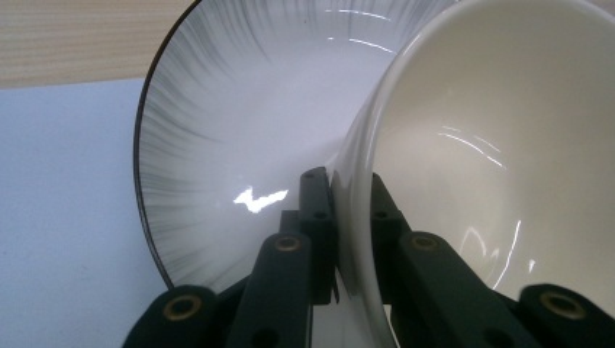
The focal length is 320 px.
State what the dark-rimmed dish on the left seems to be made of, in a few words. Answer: Glazed ceramic
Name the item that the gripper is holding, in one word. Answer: Bowl
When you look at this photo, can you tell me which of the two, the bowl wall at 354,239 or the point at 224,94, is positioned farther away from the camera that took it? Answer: the point at 224,94
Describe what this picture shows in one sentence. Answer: A black robotic gripper grasps the side of a cream bowl, with a dark-rimmed, grey-streaked white dish behind it on a surface that is part light wood and part pale blue.
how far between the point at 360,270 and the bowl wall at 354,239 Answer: about 7 millimeters
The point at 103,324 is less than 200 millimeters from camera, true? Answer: yes
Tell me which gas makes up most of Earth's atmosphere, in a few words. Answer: Nitrogen gas
